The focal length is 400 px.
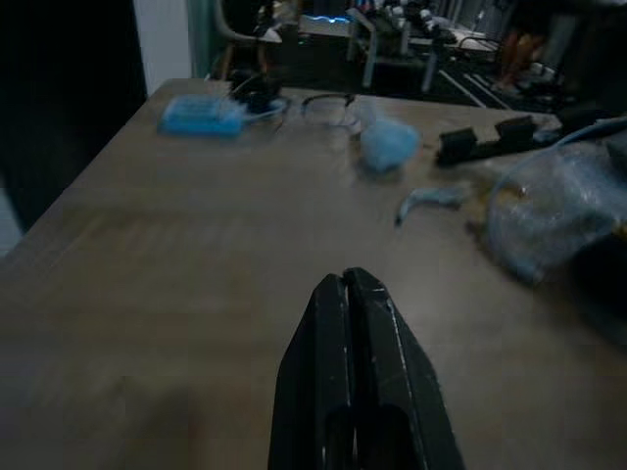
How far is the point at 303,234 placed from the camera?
0.315 meters

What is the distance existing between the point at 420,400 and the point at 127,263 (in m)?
0.250

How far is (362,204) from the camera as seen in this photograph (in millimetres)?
359

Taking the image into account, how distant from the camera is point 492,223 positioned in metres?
0.321

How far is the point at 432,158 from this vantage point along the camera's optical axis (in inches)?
17.76

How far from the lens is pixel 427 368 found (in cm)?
7.3

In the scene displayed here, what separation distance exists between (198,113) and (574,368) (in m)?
0.407

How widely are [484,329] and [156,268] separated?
21.7 centimetres

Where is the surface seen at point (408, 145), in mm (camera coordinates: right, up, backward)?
(92, 87, -395)

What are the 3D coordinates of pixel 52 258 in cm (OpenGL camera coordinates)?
(-17.5, -1.7, -27.0)

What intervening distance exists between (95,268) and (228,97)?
265 millimetres

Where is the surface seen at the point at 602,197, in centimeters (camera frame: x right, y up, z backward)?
(21.8, 2.8, -30.3)

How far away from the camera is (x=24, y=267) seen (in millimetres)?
261

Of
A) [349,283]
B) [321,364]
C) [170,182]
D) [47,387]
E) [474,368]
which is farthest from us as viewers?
[170,182]

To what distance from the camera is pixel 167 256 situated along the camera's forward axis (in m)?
0.281

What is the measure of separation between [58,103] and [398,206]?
87.1cm

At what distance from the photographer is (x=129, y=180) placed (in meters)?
0.356

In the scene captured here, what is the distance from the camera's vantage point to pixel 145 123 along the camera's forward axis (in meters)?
0.453

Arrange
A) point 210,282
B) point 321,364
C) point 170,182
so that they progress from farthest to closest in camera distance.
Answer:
point 170,182, point 210,282, point 321,364

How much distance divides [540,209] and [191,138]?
13.47 inches

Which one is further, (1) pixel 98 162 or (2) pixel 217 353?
(1) pixel 98 162

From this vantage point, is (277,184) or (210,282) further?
(277,184)

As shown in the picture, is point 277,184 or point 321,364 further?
point 277,184
